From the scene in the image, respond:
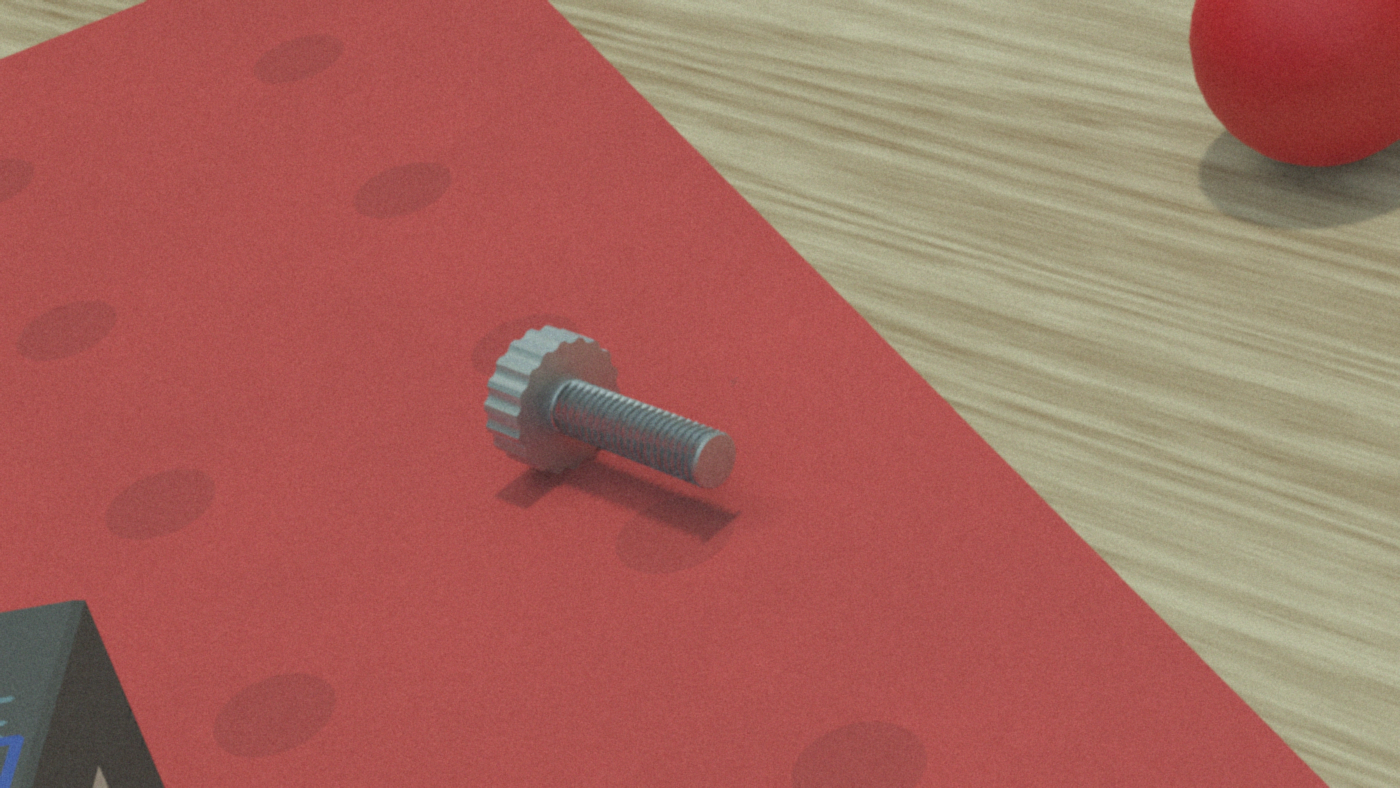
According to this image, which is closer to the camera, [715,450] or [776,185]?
[715,450]

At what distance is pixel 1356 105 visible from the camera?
459 millimetres

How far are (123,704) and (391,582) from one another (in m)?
0.110

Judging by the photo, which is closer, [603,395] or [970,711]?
[970,711]

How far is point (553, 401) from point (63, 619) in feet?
0.429

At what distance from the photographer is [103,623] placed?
455mm

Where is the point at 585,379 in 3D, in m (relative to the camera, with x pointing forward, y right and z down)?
(0.456, -0.016, -0.002)

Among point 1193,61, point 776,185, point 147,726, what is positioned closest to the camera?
point 147,726

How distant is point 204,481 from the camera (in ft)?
1.570

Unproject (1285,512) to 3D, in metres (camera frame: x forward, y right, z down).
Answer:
(0.418, 0.073, 0.015)

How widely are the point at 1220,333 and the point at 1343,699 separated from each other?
0.257 ft

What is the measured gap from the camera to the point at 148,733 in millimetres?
433

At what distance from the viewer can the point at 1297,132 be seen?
46.3 centimetres

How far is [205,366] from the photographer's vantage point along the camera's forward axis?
50.4cm

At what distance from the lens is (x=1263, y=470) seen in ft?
1.397

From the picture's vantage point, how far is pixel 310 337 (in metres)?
0.504
